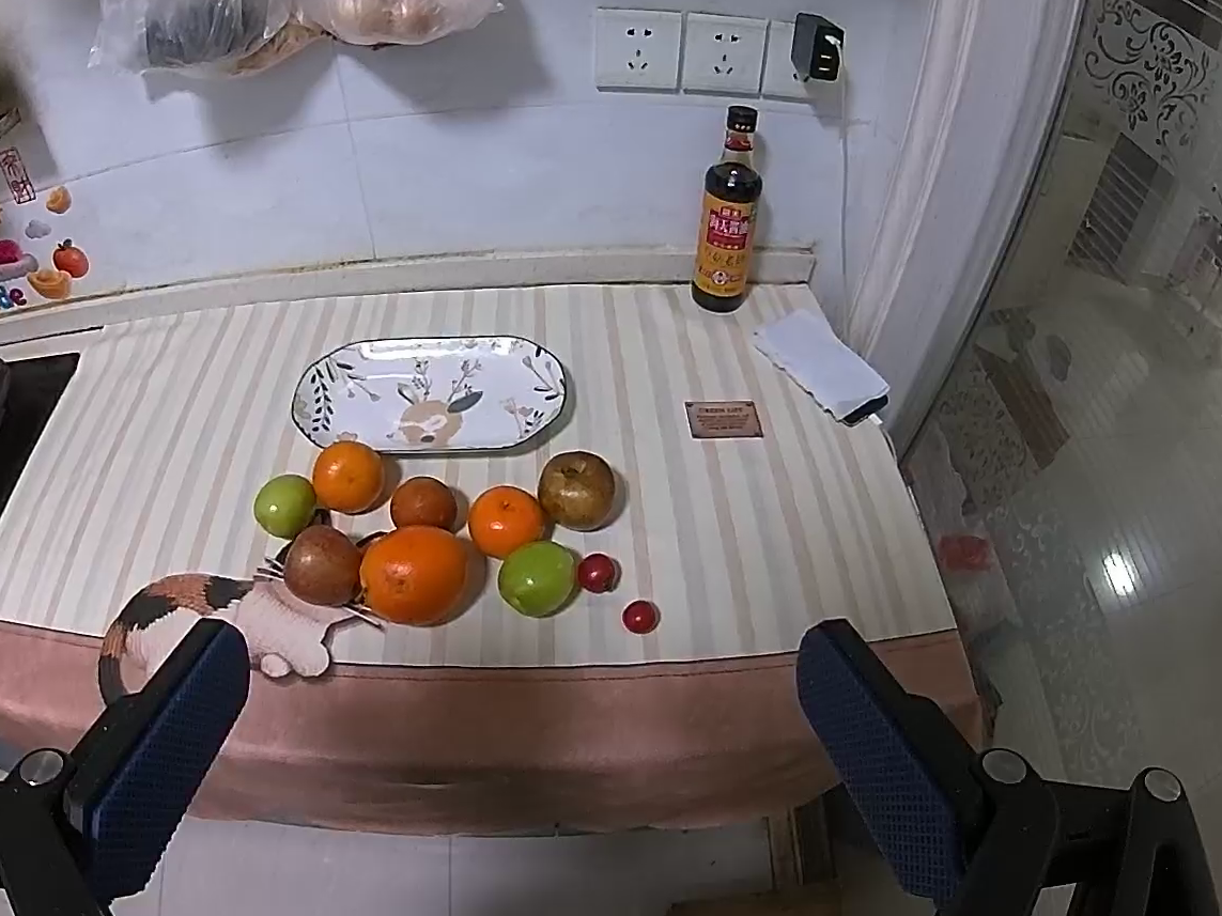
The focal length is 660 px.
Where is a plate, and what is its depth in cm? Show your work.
Pixel: (357, 372)
Opposite edges: (291, 400), (573, 396)
Apparent size = sqrt((573 - 291)^2 + (400 - 396)^2) = 282 px
True size ≈ 28.7 cm
Distance = focal length * true size / apparent size = 660 * 28.7 / 282 = 67.2 cm
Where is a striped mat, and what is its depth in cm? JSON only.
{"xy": [154, 447], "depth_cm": 65.0}
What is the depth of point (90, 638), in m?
0.499
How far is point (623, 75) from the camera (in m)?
0.599
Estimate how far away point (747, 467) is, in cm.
60.1
